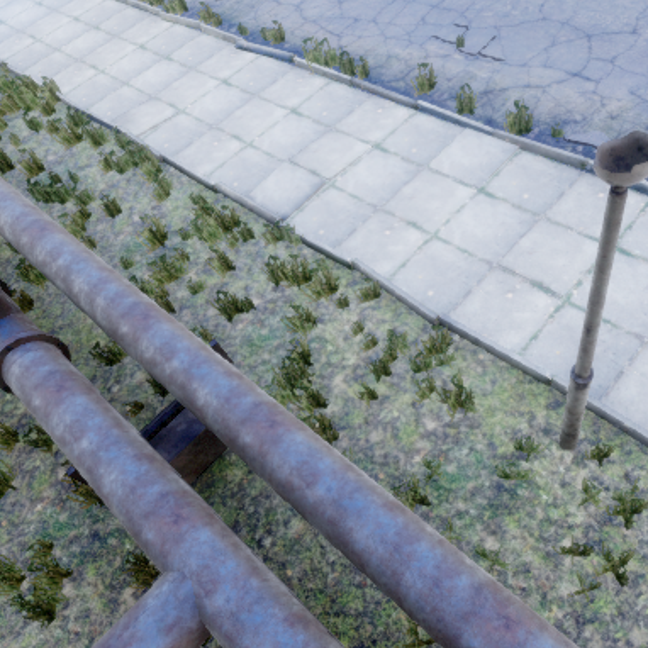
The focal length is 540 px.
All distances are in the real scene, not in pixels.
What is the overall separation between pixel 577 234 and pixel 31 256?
6.61m

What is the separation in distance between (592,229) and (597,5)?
5.39m

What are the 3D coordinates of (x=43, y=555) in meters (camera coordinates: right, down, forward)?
(-2.84, 2.43, 5.91)

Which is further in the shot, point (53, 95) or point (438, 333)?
point (53, 95)

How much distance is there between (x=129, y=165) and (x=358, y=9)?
552 cm

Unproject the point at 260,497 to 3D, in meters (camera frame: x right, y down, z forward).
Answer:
(-0.62, 1.82, 5.64)

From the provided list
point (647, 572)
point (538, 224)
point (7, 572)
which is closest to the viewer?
point (647, 572)

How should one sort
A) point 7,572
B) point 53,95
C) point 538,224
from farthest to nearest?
point 53,95 > point 538,224 > point 7,572

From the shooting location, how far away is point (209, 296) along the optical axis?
7699 mm

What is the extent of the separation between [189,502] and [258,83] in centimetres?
852

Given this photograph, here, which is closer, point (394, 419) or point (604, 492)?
point (604, 492)

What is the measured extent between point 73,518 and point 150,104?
26.3 ft

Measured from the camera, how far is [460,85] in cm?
906

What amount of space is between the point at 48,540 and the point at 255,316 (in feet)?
10.9

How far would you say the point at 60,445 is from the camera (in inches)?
208

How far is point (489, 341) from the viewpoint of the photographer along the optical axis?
19.0 ft

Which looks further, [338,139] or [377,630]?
[338,139]

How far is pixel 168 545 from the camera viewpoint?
4.21 metres

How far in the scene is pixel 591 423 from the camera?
5012 mm

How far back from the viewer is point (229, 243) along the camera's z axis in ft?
26.5

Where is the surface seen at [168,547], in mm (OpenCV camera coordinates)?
(-1148, 1716, 4206)

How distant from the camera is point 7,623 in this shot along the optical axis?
5651 mm

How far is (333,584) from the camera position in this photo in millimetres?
4862
